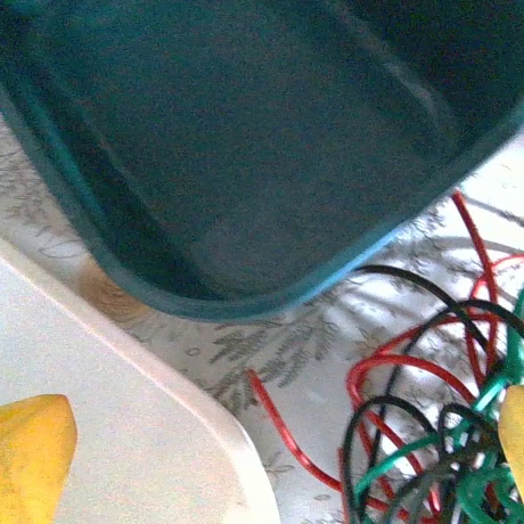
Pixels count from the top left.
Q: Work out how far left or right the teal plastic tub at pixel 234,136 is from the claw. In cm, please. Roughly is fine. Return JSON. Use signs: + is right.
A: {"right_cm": -2}
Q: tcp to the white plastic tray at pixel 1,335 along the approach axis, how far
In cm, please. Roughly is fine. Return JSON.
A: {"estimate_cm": 9}
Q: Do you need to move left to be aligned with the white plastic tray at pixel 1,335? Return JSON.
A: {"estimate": true}
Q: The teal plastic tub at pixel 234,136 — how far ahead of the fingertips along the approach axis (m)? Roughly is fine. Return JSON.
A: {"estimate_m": 0.14}
